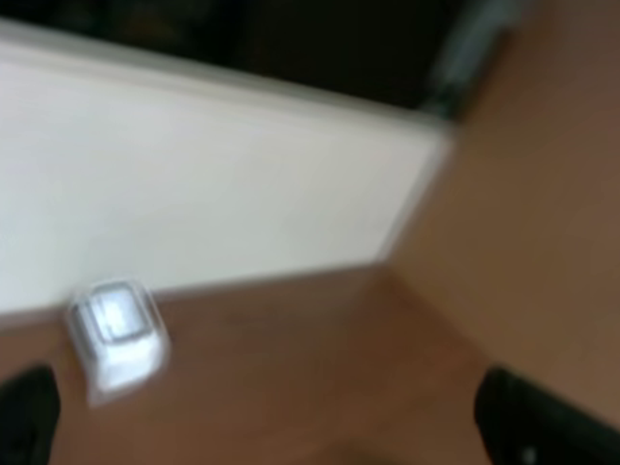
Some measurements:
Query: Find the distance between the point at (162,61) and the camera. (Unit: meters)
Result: Roughly 0.526 m.
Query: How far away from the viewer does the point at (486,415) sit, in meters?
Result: Roughly 0.093 m.
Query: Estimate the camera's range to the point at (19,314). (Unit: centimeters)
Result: Roughly 57.0 cm.
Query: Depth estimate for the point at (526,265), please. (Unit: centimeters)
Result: Roughly 96.6 cm.
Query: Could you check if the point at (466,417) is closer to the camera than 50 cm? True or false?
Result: False.
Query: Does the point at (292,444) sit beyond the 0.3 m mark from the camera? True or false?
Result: True.
